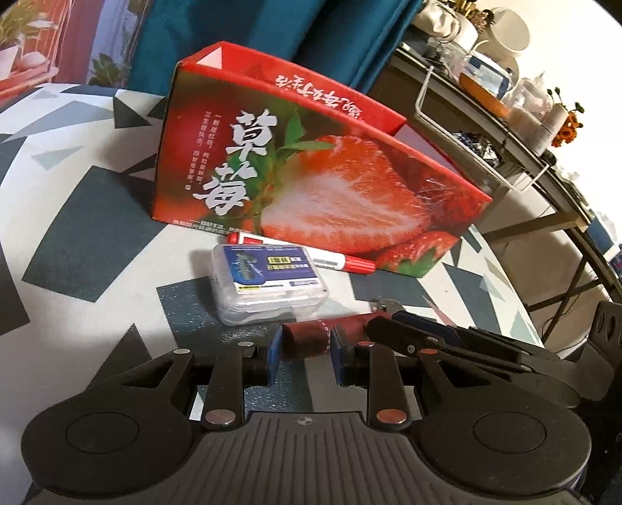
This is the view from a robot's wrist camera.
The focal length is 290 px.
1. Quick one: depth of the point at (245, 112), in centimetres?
Depth: 16.3cm.
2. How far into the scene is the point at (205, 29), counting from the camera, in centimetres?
Estimated at 32.1cm.
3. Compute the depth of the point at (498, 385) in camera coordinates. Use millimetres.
The camera is 64mm from the point at (498, 385).
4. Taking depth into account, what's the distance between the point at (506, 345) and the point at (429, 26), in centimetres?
Estimated: 65.1cm.
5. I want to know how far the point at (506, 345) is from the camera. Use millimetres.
It's 165mm away.
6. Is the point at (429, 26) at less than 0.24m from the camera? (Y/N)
N
